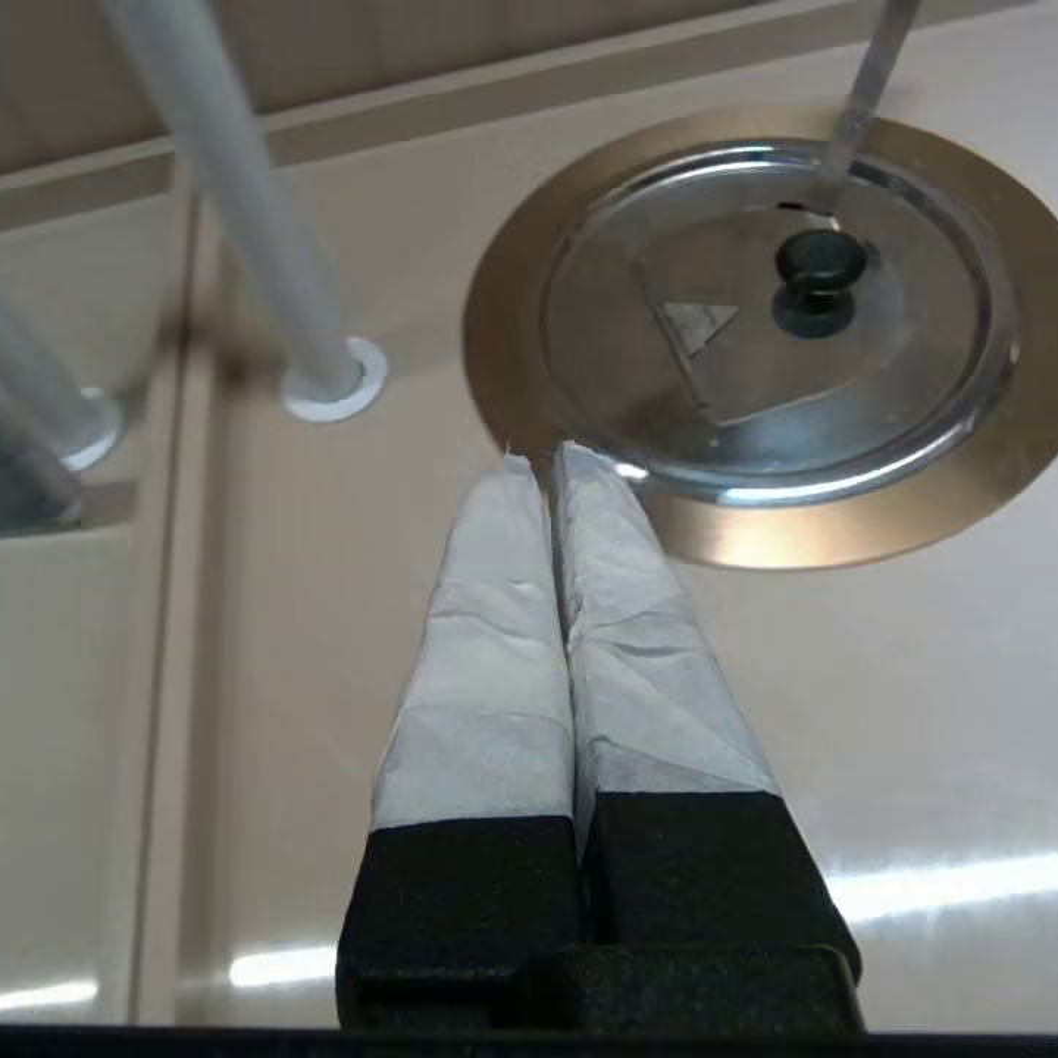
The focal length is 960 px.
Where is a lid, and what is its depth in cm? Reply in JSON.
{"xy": [760, 409], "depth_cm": 44.7}
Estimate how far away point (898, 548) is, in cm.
40.5
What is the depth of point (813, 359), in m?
0.455
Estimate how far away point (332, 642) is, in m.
0.429
